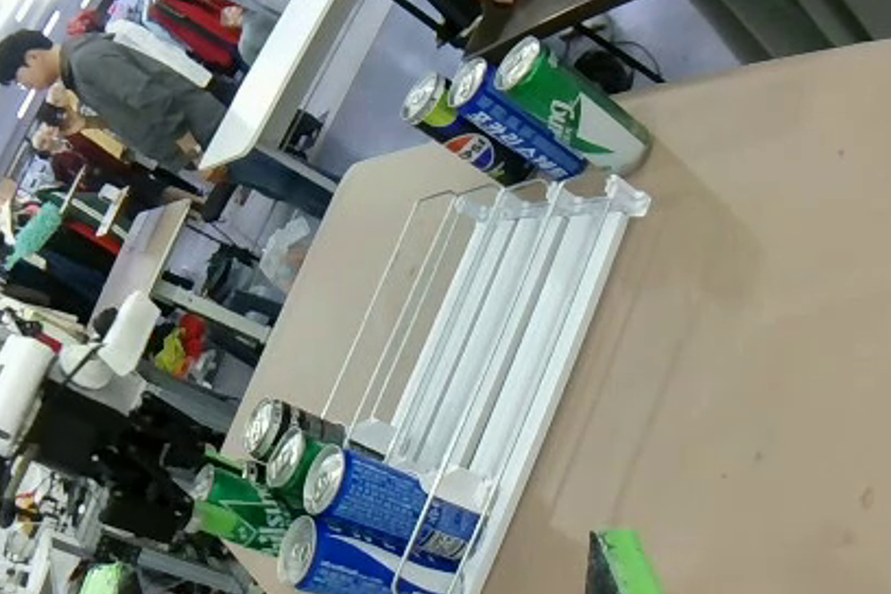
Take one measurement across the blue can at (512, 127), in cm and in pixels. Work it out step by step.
Physical size ≈ 13.6 cm
Opposite edges: (456, 72), (564, 178)
Size in the image = √((564 − 456)² + (178 − 72)²) = 151 px
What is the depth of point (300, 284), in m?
1.18
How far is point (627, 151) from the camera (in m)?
0.61
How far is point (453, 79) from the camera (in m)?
0.68
